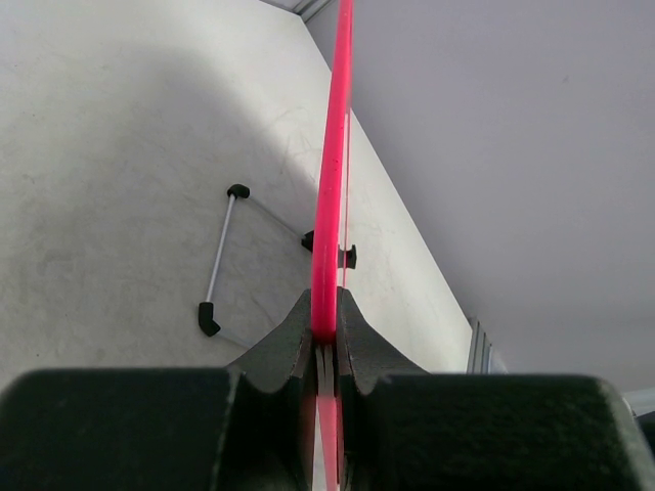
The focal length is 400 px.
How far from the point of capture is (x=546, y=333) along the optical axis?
2.722ft

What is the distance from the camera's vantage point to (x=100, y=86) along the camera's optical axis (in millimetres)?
310

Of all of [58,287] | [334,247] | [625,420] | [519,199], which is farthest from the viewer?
[519,199]

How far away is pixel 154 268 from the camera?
0.938ft

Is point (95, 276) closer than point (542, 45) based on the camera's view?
Yes

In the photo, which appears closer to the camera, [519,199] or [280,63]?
[280,63]

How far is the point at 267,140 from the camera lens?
0.476 meters

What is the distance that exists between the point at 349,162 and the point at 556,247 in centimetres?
44.0

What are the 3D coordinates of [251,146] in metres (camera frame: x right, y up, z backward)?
(-0.086, 0.116, -0.443)

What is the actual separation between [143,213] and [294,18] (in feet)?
1.915

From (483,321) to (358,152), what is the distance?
462mm

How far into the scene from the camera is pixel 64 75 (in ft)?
0.946

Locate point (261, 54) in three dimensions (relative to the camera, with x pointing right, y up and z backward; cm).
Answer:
(-9.4, 27.3, -55.3)

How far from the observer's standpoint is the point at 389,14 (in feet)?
2.407

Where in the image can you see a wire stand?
[219,260]

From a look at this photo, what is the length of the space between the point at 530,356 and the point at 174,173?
82.2 centimetres

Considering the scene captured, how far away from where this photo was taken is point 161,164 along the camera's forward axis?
330mm

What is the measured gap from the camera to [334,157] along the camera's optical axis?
131 millimetres
